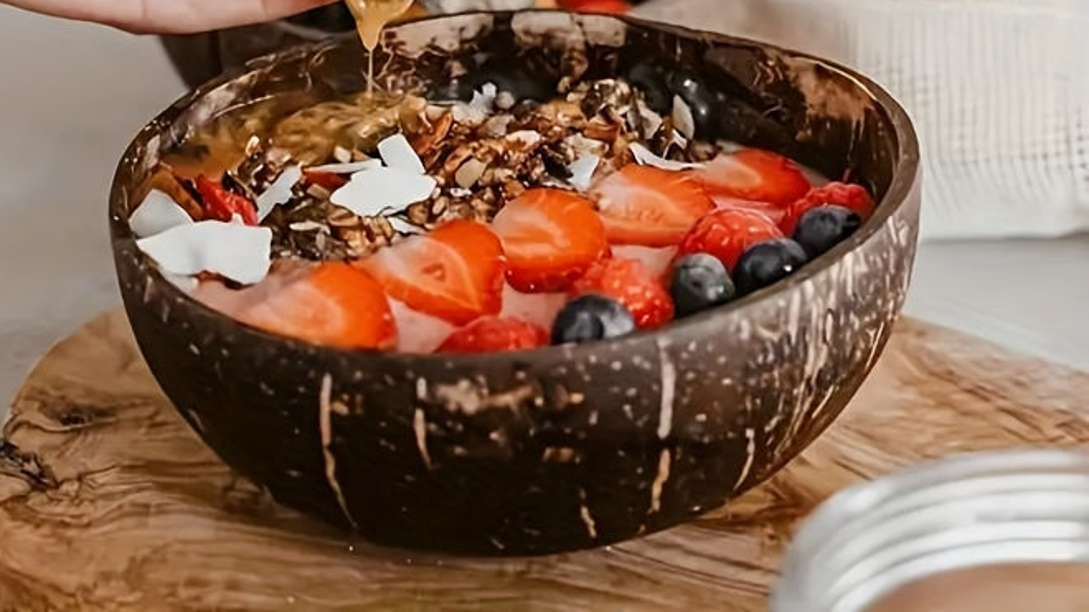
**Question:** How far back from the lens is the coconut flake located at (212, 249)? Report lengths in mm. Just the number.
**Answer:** 587

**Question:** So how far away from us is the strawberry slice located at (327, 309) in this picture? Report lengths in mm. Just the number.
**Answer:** 564

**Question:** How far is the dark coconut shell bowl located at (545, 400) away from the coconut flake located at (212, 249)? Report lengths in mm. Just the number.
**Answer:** 78

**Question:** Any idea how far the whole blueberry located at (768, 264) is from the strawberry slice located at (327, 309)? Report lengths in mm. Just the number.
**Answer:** 73

